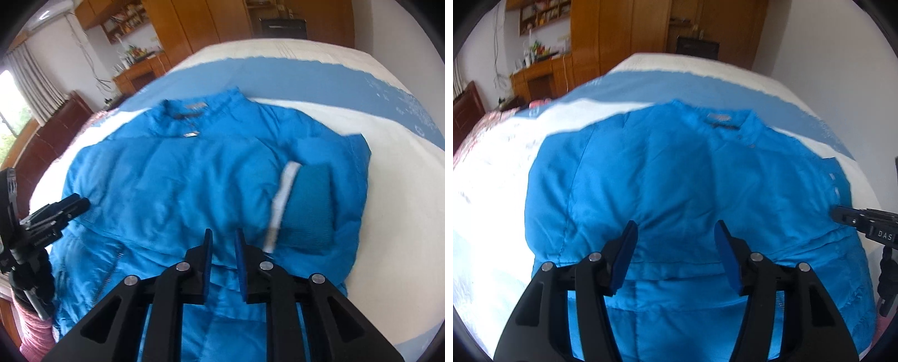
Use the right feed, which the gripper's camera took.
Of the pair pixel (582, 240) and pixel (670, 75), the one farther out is pixel (670, 75).
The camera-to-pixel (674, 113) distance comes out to 243 mm.
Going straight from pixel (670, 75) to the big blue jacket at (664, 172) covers 423 mm.
